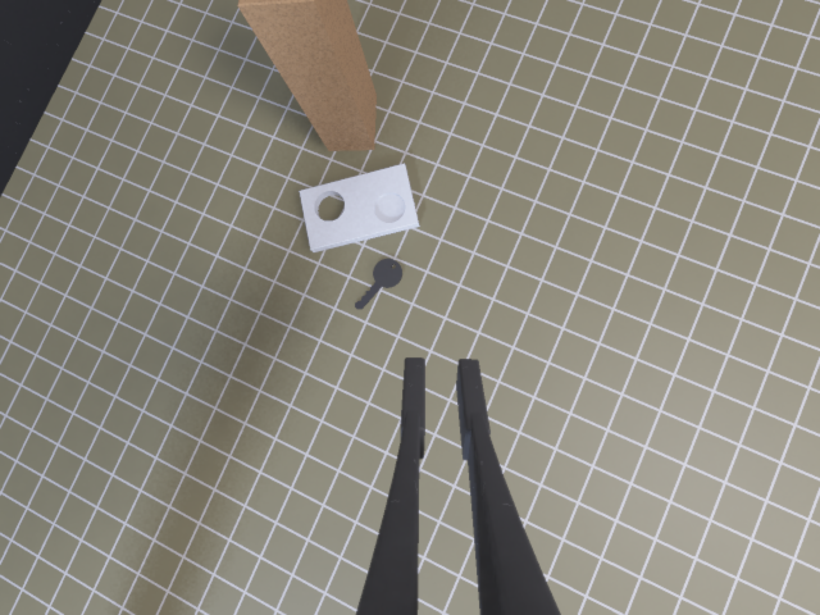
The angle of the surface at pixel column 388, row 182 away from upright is 90 deg.
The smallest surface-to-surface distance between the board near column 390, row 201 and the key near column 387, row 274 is 22 mm.
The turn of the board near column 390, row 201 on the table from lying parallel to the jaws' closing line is 14 deg.
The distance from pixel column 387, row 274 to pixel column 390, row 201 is 66 mm.
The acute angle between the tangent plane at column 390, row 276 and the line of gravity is 90 deg.
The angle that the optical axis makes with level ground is 81 deg.
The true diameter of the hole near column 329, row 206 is 28 mm.
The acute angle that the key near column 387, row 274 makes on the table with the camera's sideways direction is 57 deg.
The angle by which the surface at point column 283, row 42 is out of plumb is 0 deg.
